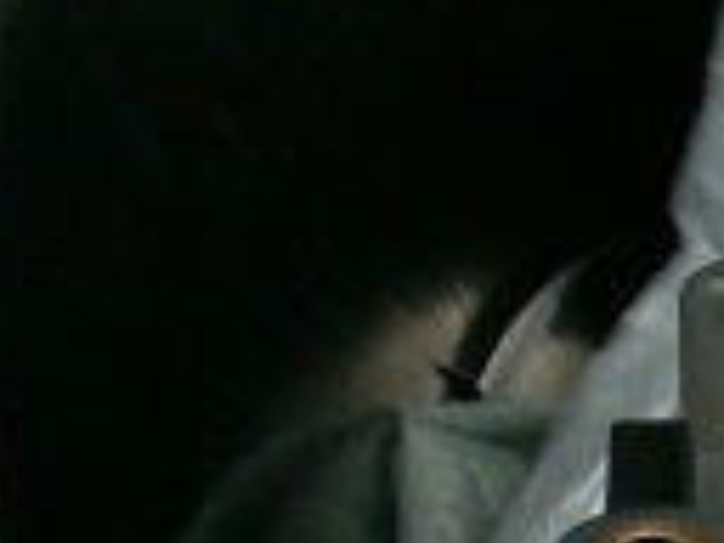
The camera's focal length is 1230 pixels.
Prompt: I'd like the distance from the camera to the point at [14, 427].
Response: 5.9 inches

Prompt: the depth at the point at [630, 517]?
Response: 2.9 inches

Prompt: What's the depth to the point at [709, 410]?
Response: 3.2 inches

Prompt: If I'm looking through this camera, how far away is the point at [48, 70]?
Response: 6.5 inches

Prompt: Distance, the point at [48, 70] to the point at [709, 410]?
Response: 4.3 inches

